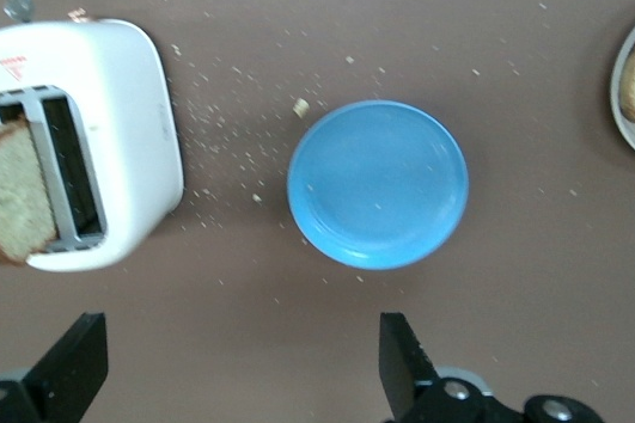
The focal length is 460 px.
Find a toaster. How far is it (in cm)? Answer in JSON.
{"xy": [85, 83], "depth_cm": 37.7}
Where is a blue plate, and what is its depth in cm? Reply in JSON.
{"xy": [378, 183], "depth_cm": 53.3}
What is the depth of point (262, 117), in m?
0.53
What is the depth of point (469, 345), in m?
0.58
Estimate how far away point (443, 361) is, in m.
0.59
